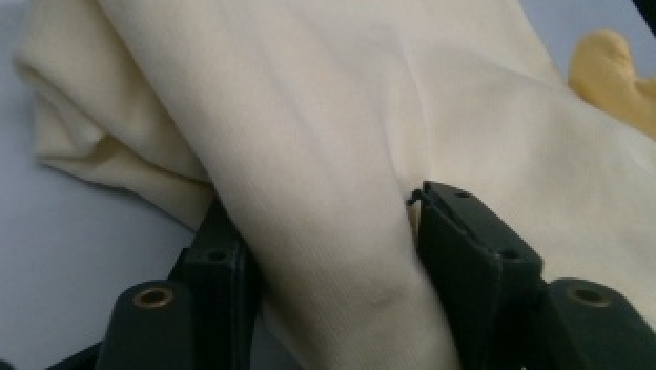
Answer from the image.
**The surface at x=360, y=49 from the surface at x=417, y=179, distance (cm)? No need to be exact. Say it as you would aloud.**
three centimetres

**How much distance separates the camera from the surface at x=360, y=49 (cm)? No need to be exact. Say it as you would aloud.**
ten centimetres

**Need to know the nearer one: the surface at x=15, y=301 or the surface at x=516, y=223.**
the surface at x=15, y=301

**Can you measure the surface at x=516, y=223 to the surface at x=371, y=301 (cm)? No need to be exact. Say it as you would aloud.**
four centimetres

